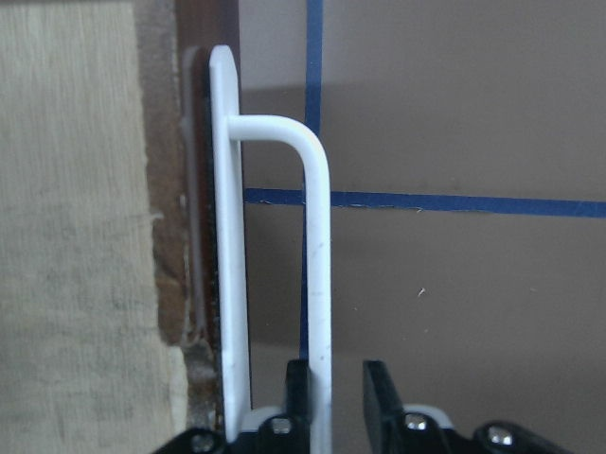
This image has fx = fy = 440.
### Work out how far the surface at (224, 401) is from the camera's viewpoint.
6 in

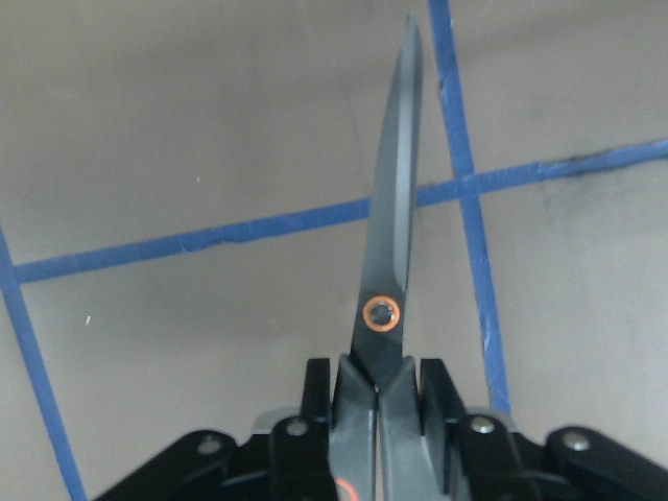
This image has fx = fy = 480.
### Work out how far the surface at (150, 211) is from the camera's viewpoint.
10 in

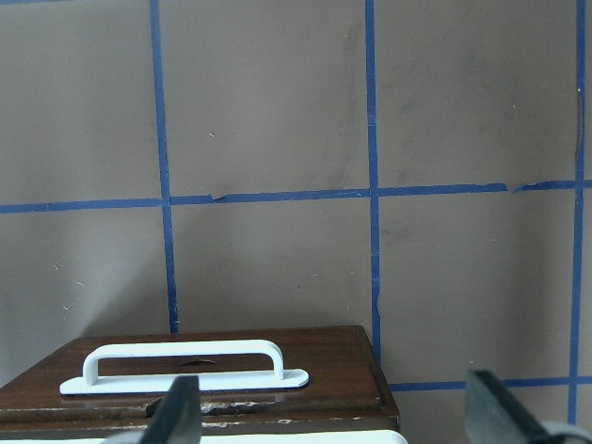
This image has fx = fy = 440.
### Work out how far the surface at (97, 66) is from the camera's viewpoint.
20 in

